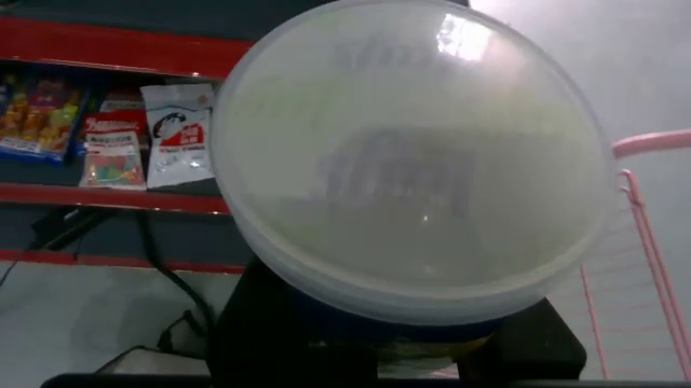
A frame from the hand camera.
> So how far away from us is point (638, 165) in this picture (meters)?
1.430
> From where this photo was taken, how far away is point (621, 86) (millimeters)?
1603
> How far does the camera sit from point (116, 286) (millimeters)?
1098
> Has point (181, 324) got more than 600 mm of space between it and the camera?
Yes
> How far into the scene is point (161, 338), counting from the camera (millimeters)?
1078
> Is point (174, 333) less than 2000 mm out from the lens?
Yes
